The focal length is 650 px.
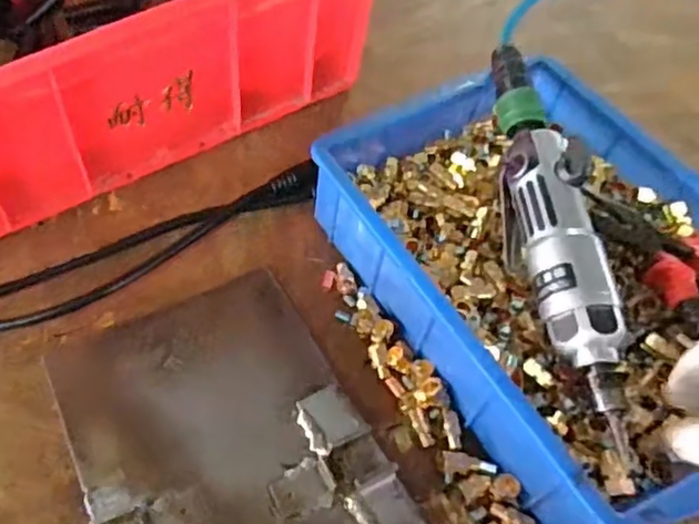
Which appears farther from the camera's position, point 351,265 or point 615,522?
point 351,265

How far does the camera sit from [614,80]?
2.154ft

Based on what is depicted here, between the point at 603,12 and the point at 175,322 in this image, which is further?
the point at 603,12

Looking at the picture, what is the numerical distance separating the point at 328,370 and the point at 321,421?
3.6 centimetres

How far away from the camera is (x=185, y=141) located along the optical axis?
52.3 centimetres

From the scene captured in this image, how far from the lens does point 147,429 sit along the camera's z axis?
396mm

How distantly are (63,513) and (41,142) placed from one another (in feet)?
0.828

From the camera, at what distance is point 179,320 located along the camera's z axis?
44.9 centimetres

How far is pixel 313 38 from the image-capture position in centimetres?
52.7

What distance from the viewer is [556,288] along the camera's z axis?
399 mm

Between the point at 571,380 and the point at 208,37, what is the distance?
0.328 metres

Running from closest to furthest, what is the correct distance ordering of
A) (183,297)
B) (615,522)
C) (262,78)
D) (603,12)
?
1. (615,522)
2. (183,297)
3. (262,78)
4. (603,12)

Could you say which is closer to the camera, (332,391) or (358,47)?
(332,391)

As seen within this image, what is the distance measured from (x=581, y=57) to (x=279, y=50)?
31.0 cm

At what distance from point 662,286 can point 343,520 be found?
0.760 ft

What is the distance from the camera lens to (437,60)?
0.669 meters

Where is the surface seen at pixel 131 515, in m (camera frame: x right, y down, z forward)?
(-0.127, 0.148, 0.361)

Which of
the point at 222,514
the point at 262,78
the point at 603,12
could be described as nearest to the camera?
the point at 222,514

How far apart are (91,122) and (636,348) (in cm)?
38.4

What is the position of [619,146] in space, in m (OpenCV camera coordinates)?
(0.177, -0.079, 0.498)

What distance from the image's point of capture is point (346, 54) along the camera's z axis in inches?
22.21

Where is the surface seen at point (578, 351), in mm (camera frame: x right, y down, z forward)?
(119, 49, 392)

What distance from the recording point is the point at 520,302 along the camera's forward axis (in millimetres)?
441
